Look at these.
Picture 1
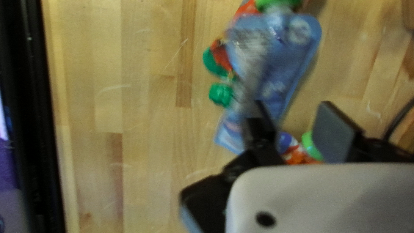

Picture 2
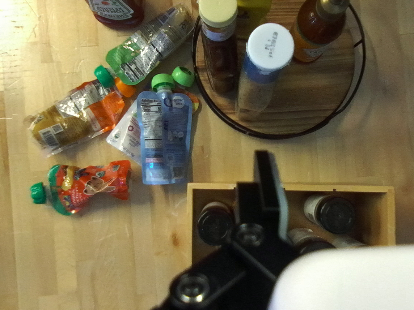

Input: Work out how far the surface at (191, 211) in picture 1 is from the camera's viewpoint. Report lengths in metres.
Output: 0.097
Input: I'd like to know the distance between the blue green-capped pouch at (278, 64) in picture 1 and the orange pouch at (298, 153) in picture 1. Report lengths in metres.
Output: 0.116
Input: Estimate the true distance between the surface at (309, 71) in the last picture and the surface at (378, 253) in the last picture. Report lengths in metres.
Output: 0.481
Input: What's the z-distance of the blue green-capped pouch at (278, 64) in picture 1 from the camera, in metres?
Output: 0.175
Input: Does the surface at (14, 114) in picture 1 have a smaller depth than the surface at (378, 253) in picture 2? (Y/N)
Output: N
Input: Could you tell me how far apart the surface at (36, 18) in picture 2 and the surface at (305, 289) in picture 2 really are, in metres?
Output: 0.605
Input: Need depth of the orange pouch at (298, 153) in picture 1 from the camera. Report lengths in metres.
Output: 0.244
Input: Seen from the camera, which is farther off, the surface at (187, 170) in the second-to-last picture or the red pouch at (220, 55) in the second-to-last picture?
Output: surface at (187, 170) in the second-to-last picture
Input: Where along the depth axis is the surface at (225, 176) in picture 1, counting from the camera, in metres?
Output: 0.110
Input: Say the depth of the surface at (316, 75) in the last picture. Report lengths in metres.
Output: 0.536
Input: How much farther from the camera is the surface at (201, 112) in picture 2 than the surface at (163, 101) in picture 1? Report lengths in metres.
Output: 0.325
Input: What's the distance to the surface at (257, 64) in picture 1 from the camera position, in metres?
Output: 0.171
